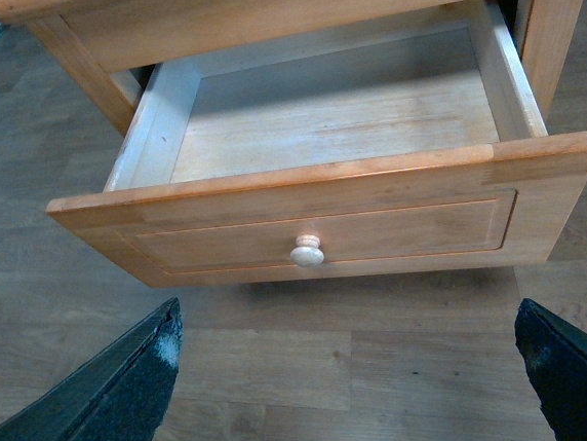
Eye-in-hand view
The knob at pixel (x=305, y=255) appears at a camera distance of 30.0 cm.
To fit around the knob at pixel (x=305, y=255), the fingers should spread 2.2 cm.
